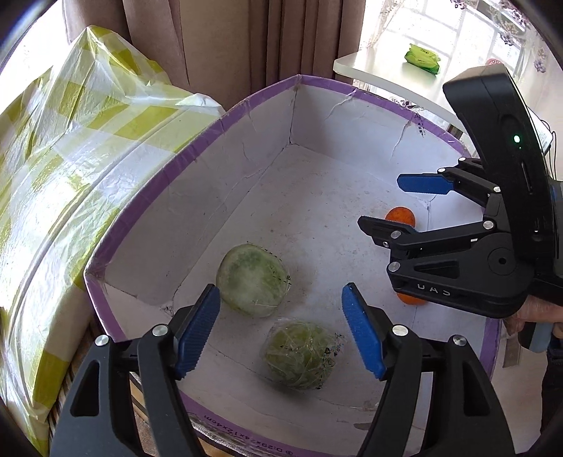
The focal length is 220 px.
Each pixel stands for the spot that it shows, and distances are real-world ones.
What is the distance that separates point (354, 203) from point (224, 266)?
0.177 m

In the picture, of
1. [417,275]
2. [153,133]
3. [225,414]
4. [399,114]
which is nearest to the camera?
[225,414]

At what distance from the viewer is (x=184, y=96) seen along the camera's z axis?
18.8 cm

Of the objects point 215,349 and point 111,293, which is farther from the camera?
point 215,349

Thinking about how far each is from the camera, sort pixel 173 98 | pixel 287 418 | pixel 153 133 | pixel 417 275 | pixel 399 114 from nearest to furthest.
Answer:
1. pixel 417 275
2. pixel 287 418
3. pixel 153 133
4. pixel 173 98
5. pixel 399 114

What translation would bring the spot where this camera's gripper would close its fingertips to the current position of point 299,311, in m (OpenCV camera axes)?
(0.016, 0.039, 0.064)

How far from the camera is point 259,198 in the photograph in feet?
0.844

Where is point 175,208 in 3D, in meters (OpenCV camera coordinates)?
(-0.081, -0.018, 0.149)

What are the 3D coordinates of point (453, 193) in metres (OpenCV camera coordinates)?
(0.223, -0.052, 0.216)

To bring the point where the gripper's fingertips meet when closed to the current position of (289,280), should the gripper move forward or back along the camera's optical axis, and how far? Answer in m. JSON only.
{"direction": "forward", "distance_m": 0.079}

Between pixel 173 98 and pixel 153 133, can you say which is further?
pixel 173 98

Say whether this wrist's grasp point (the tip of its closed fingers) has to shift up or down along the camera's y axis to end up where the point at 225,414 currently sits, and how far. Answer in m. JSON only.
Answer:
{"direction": "down", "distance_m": 0.048}

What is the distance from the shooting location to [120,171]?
126mm

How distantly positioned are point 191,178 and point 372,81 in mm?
294

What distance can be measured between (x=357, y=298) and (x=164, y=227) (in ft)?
0.448

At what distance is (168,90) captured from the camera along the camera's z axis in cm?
18.2

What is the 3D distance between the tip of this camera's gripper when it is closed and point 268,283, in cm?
4.7

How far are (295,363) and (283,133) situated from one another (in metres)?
0.271

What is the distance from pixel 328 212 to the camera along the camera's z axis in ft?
0.831

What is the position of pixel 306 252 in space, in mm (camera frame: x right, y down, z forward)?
(24, 20, 225)

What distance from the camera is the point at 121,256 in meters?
0.109

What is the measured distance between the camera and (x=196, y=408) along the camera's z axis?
0.210 ft

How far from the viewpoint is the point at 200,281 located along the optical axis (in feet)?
0.661

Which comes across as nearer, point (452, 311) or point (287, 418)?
point (287, 418)

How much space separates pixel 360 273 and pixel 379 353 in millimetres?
159

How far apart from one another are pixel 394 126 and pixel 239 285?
0.260 meters

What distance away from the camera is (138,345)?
0.061m
